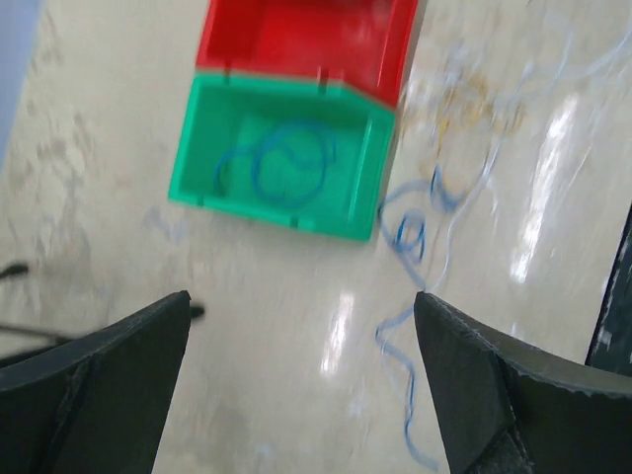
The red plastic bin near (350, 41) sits 13 in from the gripper's fingertips.
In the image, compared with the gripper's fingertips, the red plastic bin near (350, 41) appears higher.
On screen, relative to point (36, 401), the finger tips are higher.
